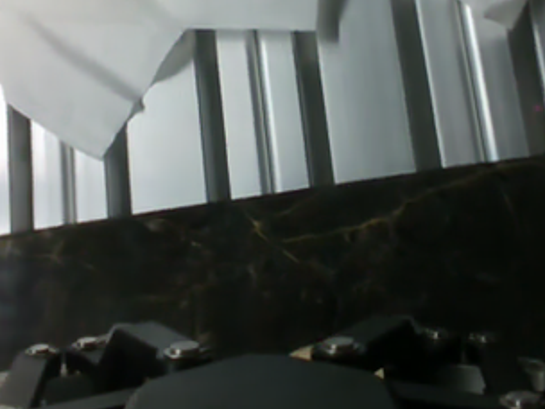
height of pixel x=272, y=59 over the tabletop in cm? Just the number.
0.0
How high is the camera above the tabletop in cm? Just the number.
30.0
